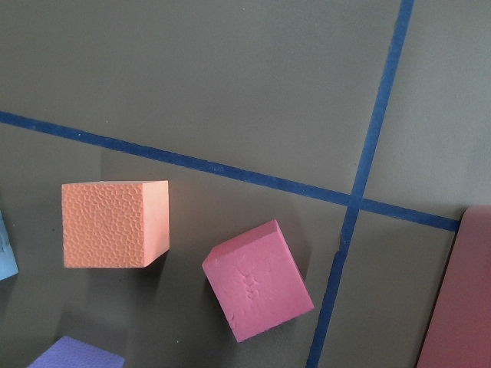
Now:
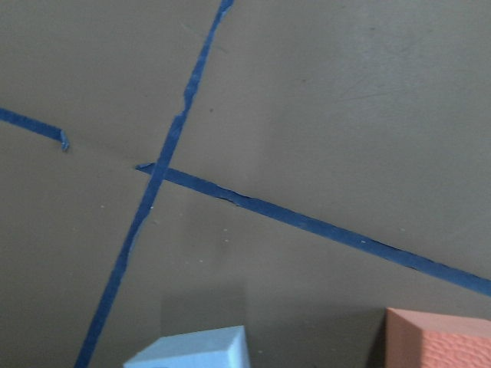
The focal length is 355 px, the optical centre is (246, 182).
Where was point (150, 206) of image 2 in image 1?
out of view
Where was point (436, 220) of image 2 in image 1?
[131, 111]
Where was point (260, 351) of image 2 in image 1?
[14, 225]
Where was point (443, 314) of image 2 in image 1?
[137, 181]
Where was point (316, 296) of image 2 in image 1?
[49, 180]
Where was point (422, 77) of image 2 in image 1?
out of view
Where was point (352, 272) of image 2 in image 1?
[73, 158]
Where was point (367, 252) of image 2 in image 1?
[83, 142]
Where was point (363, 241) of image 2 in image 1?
[79, 134]
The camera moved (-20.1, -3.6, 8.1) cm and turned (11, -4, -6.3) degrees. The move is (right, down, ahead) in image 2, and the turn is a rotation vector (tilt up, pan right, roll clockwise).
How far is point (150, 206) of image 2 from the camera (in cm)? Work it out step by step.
Match in image 1: out of view, so can't triangulate
Depth by eye ≈ 26.5 cm
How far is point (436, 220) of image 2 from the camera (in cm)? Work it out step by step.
Match in image 1: (131, 111)
Lens distortion: small
Without the rotation = (131, 111) rotated by (-11, 4, 6.3) degrees = (164, 170)
Shift in x = 164 - 436 = -272 px
Pixels from centre = 164 - 246 = -82 px
Depth = (focal length * move right - pixels from centre * move ahead) / shift = (355 * (-20.1) - (-82) * 8.1) / (-272) = (-7135.5 - (-664.2)) / (-272) = -6471.3 / (-272) = 23.8 cm
